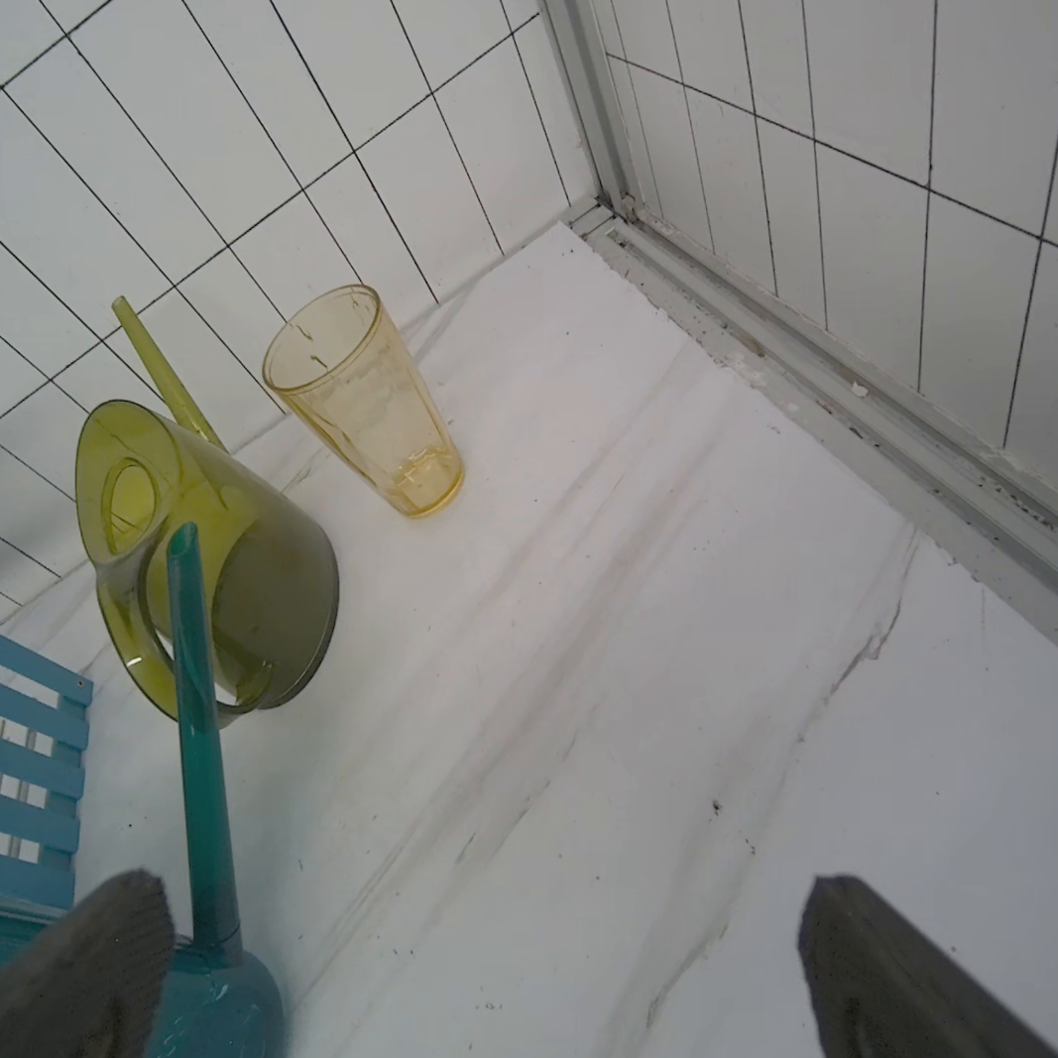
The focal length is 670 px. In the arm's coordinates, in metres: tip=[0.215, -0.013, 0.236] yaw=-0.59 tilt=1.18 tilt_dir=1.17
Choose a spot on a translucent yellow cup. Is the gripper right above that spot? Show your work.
Translucent yellow cup: pixel (343, 374)
Where the gripper would land: (736, 1037)
Error right in the image: about -0.133 m
Error up in the image: about 0.272 m
Image right, in the arm's axes = (cos(yaw), sin(yaw)) = (cos(-0.59), sin(-0.59)) = (0.831, -0.556)
Image up, in the arm's axes = (-sin(yaw), cos(yaw)) = (0.556, 0.831)
Move = error right * image right + error up * image up = -0.133 * (0.831, -0.556) + 0.272 * (0.556, 0.831) = (0.041, 0.300) m
New position = tip + move = (0.215, -0.013) + (0.041, 0.300) = (0.256, 0.287) m
Length of the move = sqrt(0.041^2 + 0.300^2) = 0.303 m
Lined up (within 0.02 m)? 0.303 >= 0.02, so no
